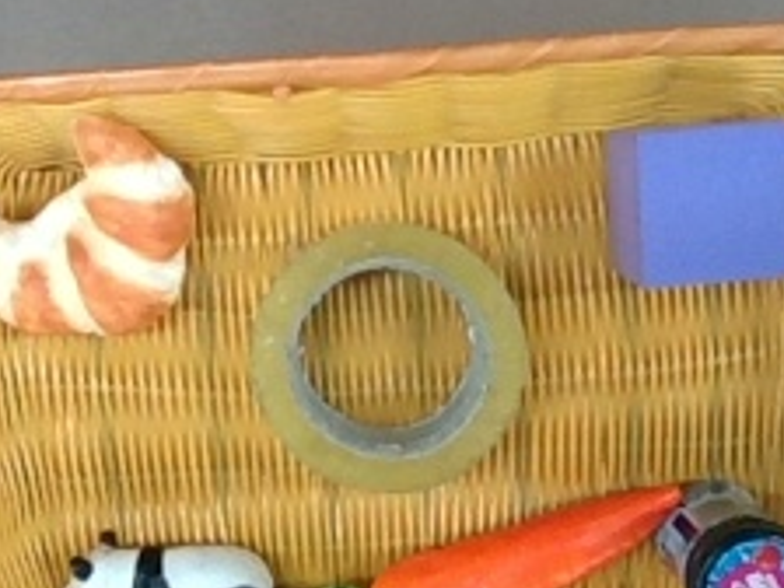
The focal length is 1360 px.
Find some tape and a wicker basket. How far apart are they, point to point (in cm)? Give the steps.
Tape: pixel (379, 456), depth: about 56.4 cm
Wicker basket: pixel (775, 386), depth: about 59.4 cm
Difference across the image: about 17.6 cm
Depth difference = 59.4 - 56.4 = 3.0 cm
Straight-line distance = sqrt(difference across the image^2 + depth difference^2) = sqrt(17.6^2 + 3.0^2) = 17.9 cm
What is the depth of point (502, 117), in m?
0.568
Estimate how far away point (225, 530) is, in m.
0.614
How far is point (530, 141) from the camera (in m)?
0.588
